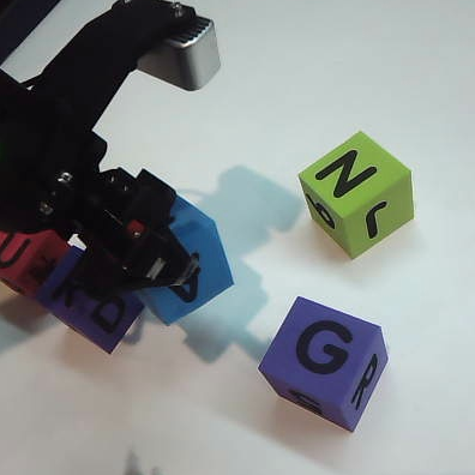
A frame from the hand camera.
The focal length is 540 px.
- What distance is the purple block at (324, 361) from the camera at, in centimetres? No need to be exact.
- About 30 centimetres from the camera.
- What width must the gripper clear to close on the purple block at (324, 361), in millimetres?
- My estimate is 65 millimetres.
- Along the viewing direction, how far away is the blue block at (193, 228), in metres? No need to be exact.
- Close to 0.30 metres.
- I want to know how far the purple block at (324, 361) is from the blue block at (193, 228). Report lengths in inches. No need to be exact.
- roughly 4 inches
